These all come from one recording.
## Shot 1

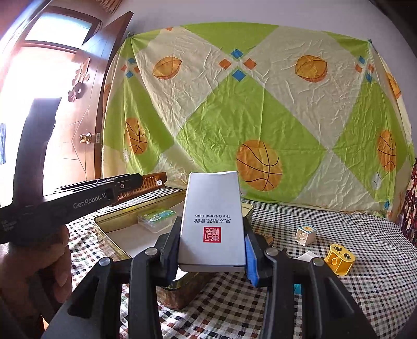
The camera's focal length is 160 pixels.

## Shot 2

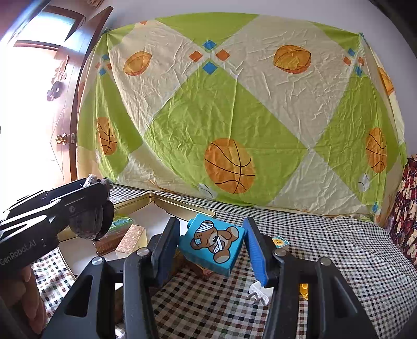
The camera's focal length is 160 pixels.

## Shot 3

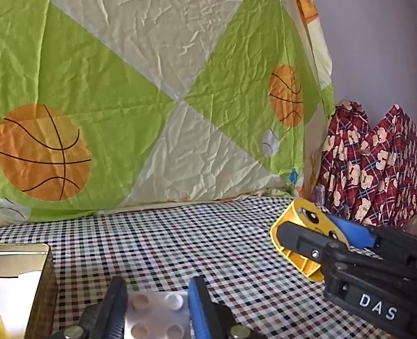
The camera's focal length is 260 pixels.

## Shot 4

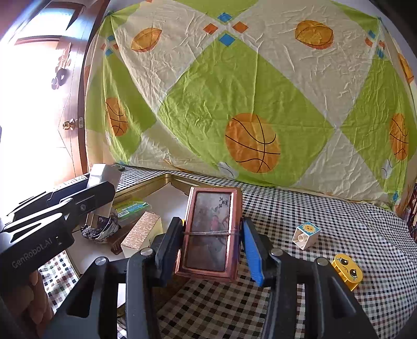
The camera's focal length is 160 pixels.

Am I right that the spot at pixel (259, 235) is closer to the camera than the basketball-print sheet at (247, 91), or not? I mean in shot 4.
Yes
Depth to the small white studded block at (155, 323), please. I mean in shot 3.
Estimated at 9.8 cm.
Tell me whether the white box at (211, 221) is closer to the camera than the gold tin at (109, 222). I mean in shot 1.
Yes
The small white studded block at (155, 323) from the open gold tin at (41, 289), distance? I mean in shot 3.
It's about 12.8 cm.
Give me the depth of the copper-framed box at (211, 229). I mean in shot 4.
Approximately 11.0 cm.
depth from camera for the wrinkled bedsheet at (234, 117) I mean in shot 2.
It's 43.2 cm away.
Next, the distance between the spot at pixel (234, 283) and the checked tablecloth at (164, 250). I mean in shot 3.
That's roughly 11.5 cm.
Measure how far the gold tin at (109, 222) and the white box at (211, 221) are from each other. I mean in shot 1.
I get 24.3 cm.
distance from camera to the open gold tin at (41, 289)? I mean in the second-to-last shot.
Roughly 15.7 cm from the viewpoint.
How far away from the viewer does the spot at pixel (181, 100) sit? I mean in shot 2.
45.3 cm.
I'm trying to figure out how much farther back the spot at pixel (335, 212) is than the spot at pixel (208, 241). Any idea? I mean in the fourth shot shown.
By about 21.4 cm.
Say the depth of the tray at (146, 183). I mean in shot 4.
32.9 cm, roughly.
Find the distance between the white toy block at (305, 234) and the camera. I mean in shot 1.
I'd say 27.3 cm.
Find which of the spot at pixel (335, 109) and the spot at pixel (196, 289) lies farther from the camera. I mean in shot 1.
The spot at pixel (335, 109), it's more distant.
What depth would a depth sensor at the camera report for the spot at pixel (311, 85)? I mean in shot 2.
The depth is 35.8 cm.
